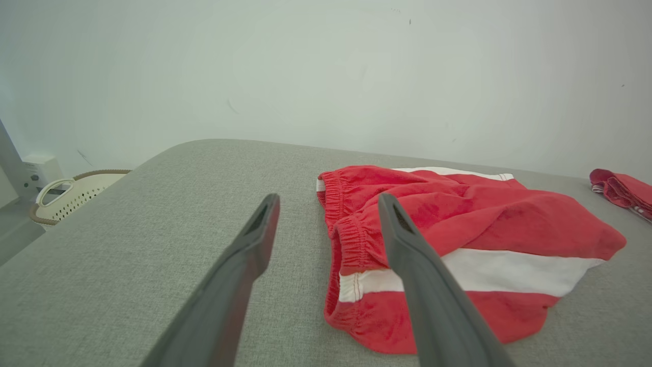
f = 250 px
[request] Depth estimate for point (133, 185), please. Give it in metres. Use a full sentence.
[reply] The estimated depth of point (133, 185) from the camera is 0.312 metres.
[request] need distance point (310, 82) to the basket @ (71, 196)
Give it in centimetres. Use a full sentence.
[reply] From point (310, 82) to the basket @ (71, 196) it is 70.6 centimetres.
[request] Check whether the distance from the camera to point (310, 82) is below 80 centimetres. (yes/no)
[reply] yes
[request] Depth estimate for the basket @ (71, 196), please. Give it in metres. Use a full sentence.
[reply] In camera coordinates, the basket @ (71, 196) has a depth of 0.641 metres.
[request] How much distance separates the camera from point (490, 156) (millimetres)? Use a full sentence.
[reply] In camera coordinates, point (490, 156) has a depth of 615 millimetres.
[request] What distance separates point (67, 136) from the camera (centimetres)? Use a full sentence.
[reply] In camera coordinates, point (67, 136) has a depth of 64.0 centimetres.
